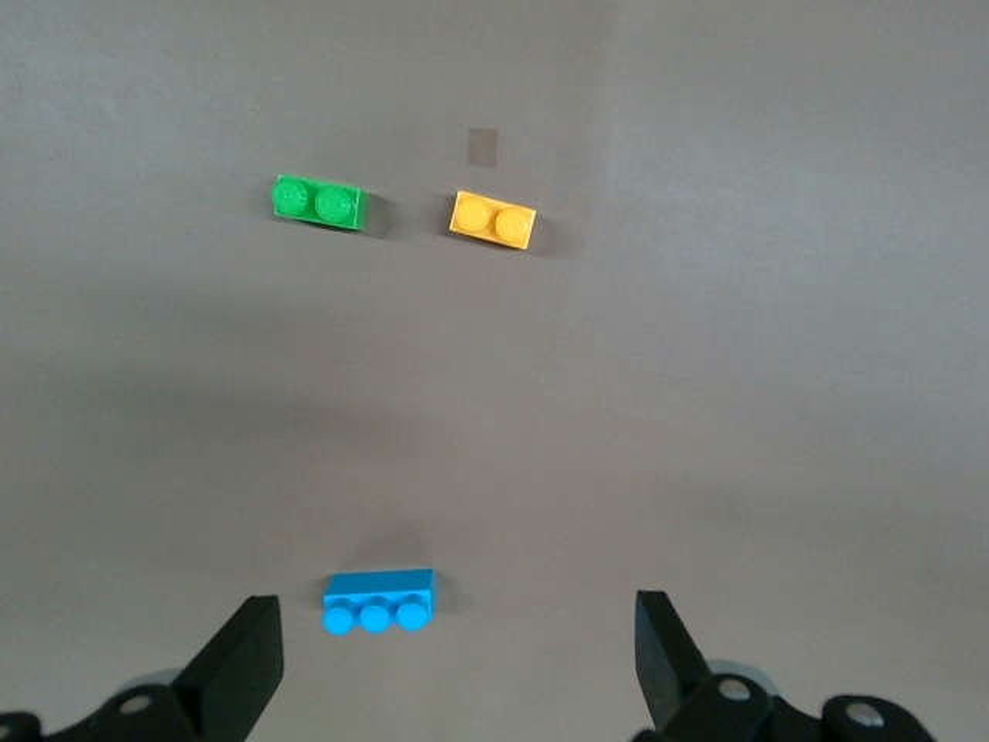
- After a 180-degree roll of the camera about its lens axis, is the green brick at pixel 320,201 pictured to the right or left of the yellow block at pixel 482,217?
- right
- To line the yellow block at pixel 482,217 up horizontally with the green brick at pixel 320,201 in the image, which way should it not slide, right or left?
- right
